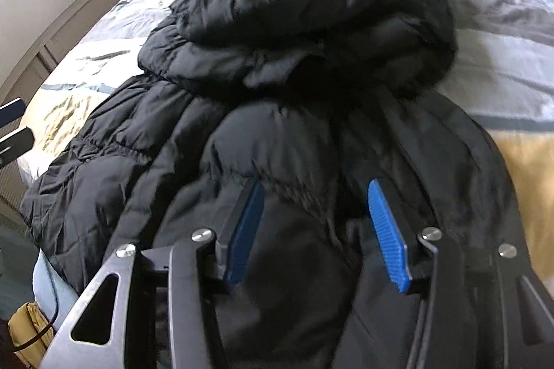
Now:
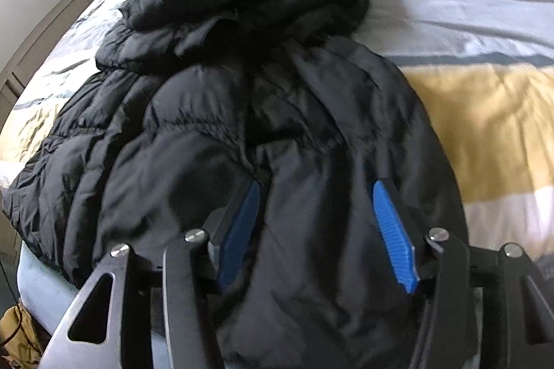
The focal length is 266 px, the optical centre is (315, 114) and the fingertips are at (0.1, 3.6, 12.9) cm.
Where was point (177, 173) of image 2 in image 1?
[255, 250]
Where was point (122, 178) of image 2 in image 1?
[177, 235]
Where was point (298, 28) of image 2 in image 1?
[391, 73]
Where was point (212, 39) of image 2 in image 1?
[295, 77]
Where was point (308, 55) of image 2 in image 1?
[403, 112]
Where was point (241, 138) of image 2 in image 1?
[330, 212]
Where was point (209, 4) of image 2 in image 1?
[291, 30]
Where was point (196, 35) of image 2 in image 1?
[275, 70]
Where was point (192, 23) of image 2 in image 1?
[268, 51]
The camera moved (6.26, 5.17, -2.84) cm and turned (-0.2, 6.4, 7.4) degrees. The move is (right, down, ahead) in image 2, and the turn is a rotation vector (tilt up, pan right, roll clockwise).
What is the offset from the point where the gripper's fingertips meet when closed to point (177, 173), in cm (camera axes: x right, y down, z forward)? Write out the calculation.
Same point in image 1: (255, 250)
Lens distortion: too large to triangulate
Depth by eye ≈ 18.4 cm
Right of the camera ≈ -10.8 cm
Down from the camera ≈ 4.6 cm
From the fingertips = (right, down, depth) − fingertips = (-10.8, 4.6, 18.4) − (0.1, 3.6, 12.9) = (-10.9, 1.0, 5.5) cm
Is that point where the fingertips would close? no
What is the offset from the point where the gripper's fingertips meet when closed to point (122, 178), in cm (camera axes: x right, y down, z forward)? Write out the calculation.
Same point in image 1: (177, 235)
Lens distortion: too large to triangulate
Depth by eye ≈ 19.0 cm
Right of the camera ≈ -17.7 cm
Down from the camera ≈ 5.9 cm
From the fingertips = (right, down, depth) − fingertips = (-17.7, 5.9, 19.0) − (0.1, 3.6, 12.9) = (-17.8, 2.3, 6.1) cm
Is that point where the fingertips would close? no
